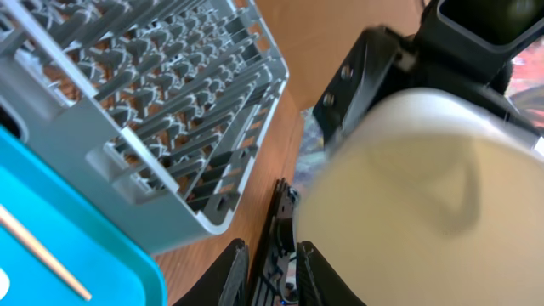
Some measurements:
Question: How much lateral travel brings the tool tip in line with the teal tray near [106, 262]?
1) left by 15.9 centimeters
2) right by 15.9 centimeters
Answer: 1) left by 15.9 centimeters

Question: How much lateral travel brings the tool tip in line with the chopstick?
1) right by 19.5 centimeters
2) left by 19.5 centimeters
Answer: 2) left by 19.5 centimeters

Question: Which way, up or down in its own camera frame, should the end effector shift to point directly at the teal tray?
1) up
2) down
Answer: 2) down

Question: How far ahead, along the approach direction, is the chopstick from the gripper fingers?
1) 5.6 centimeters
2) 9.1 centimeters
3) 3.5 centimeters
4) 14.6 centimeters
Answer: 2) 9.1 centimeters

